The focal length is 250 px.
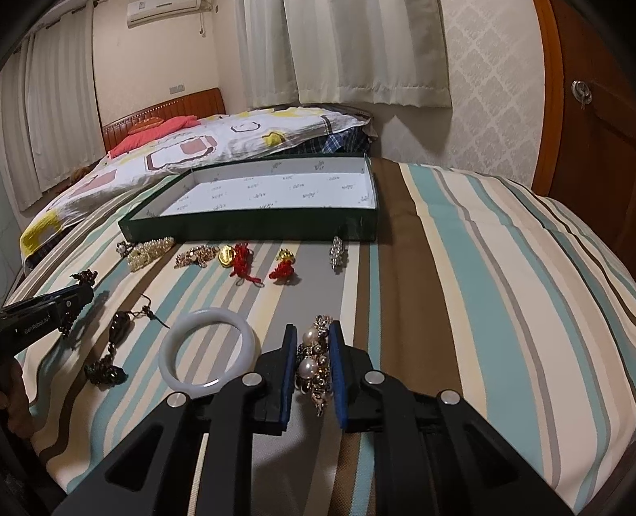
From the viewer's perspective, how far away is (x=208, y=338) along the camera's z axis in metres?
0.152

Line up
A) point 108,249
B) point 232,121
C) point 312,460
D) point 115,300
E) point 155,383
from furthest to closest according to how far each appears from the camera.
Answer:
point 232,121
point 108,249
point 115,300
point 155,383
point 312,460

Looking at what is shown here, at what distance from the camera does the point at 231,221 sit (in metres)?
0.234

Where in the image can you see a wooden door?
(601, 116)

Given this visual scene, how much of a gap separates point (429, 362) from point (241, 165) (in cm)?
41.1

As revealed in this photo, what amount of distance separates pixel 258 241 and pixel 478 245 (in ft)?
0.745

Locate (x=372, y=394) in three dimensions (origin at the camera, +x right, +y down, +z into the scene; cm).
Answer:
(1.8, 4.3, 6.9)

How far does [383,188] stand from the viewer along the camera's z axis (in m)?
0.331

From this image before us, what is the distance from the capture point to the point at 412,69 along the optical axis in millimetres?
597

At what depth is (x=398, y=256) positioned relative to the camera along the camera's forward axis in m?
0.209

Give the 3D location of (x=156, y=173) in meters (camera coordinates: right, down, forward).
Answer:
(-0.487, -0.266, 0.603)

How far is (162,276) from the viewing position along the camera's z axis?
210 mm

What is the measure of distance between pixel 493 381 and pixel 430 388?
4.4 centimetres

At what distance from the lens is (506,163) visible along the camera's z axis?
587 mm

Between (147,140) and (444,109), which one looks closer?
(444,109)

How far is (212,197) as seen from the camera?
357 mm

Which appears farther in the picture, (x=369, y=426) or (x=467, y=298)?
(x=467, y=298)
